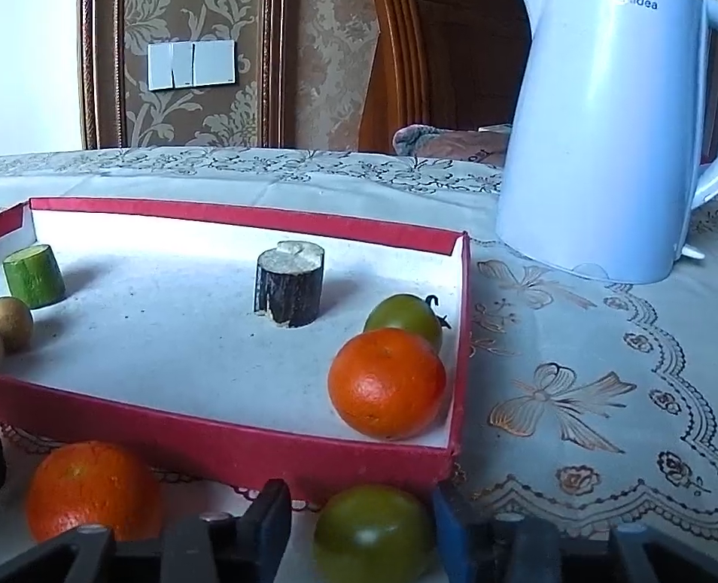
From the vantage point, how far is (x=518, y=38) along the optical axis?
1.429 m

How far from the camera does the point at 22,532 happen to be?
151 millimetres

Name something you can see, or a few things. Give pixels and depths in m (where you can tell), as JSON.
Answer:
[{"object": "white electric kettle", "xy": [625, 126], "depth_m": 0.342}, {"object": "orange", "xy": [386, 384], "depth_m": 0.193}, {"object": "red tray", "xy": [196, 436], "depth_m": 0.168}, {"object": "green tomato", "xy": [374, 538], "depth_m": 0.122}, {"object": "lace tablecloth", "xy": [641, 420]}]

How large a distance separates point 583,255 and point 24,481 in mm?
361

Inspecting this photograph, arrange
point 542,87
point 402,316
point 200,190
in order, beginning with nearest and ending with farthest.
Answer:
point 402,316, point 542,87, point 200,190

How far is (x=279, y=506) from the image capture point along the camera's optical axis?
11.8 cm

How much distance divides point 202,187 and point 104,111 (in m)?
0.563

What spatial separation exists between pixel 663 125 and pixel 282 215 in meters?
0.265

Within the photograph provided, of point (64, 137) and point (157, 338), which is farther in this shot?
point (64, 137)

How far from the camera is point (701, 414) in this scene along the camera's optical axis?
9.05 inches

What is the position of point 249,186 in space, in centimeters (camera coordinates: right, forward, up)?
(-10.0, 50.4, 9.8)

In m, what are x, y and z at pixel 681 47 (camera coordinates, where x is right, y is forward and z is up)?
(0.218, 0.313, 0.174)

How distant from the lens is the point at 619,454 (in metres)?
0.203

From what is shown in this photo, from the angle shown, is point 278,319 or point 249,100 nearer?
point 278,319

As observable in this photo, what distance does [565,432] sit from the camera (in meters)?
0.216

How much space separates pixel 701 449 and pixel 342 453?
0.165m

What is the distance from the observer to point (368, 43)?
4.121 ft

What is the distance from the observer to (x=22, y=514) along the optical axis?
15.8 cm
